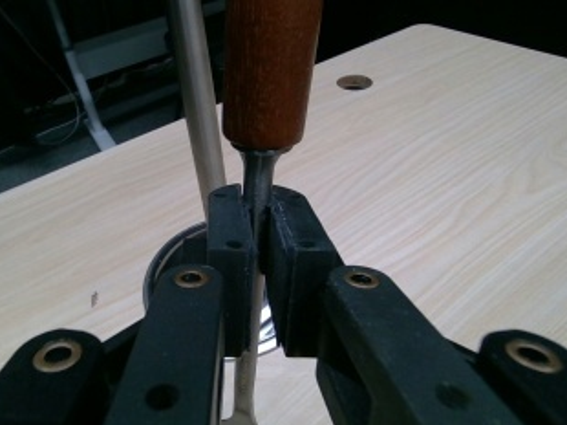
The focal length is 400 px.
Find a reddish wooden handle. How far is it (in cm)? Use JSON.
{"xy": [271, 24], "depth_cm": 8.2}
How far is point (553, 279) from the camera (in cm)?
30.4
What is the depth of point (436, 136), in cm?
44.8
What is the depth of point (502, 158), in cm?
40.9
